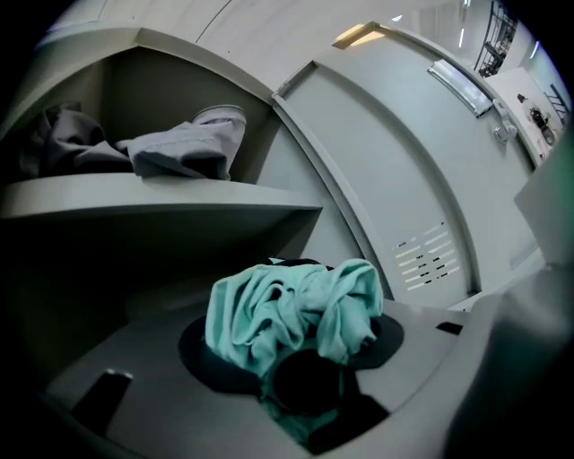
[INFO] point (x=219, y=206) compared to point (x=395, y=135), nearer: Point (x=219, y=206).
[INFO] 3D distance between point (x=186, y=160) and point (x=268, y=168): 21.6 centimeters.
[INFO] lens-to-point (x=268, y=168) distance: 26.0 centimeters.
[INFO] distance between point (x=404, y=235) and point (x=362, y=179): 7.9 centimeters.
